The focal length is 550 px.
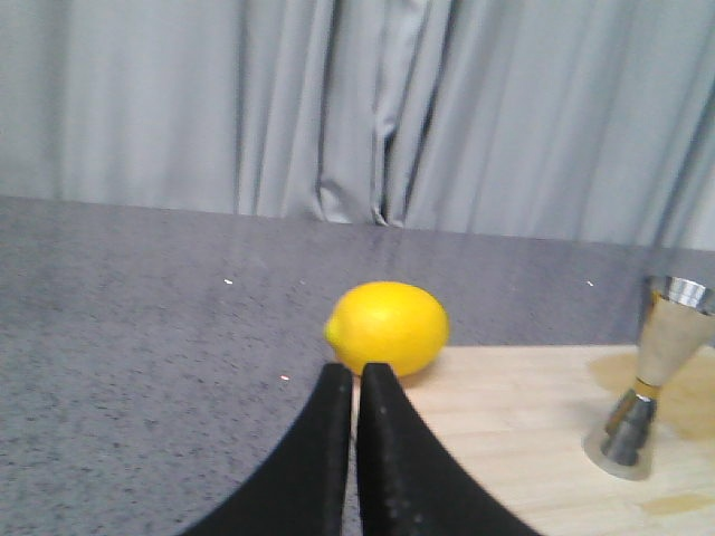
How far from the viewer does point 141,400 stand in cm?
34.3

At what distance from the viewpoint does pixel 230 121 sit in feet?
2.158

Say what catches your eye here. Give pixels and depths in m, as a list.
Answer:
- jigger (651,380): 0.313 m
- lemon (387,327): 0.343 m

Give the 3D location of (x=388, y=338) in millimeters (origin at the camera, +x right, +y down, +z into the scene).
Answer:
(19, 58, 342)

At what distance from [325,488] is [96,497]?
25.3 cm

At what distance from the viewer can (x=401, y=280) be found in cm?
59.1

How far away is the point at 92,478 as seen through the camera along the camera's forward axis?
0.282 metres

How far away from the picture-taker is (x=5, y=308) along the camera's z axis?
411 millimetres

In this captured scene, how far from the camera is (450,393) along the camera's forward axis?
1.235 ft

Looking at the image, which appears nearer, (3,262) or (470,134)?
(3,262)

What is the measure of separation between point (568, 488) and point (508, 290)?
12.72 inches

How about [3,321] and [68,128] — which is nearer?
[3,321]

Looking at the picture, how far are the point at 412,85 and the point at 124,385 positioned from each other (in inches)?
19.25

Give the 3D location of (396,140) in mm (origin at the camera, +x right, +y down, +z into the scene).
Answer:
(49, -136, 710)

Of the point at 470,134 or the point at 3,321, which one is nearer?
the point at 3,321

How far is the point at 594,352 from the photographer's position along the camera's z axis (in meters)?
0.473

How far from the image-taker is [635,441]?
32.4cm

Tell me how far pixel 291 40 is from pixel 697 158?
0.674m
